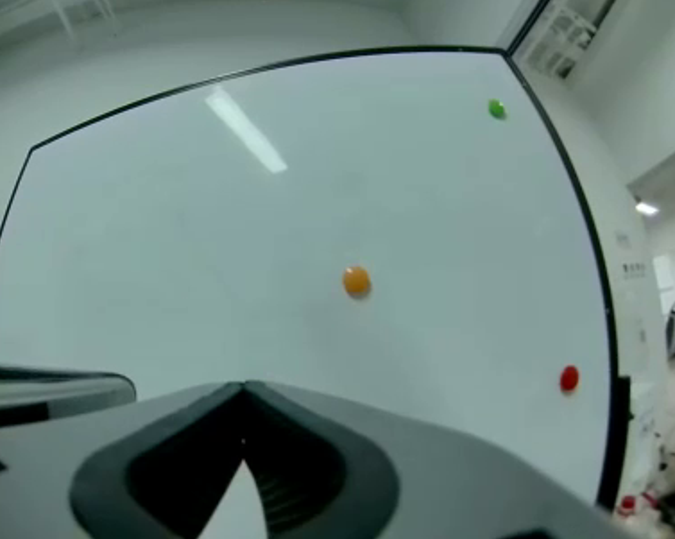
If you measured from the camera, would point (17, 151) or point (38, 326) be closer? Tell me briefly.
Of point (17, 151) and point (38, 326), nearest the camera position is point (38, 326).
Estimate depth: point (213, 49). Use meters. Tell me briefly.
Seen from the camera, point (213, 49) lies at a depth of 1.133 m.
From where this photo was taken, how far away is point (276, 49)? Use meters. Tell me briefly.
The camera sees point (276, 49) at a depth of 1.238 m.
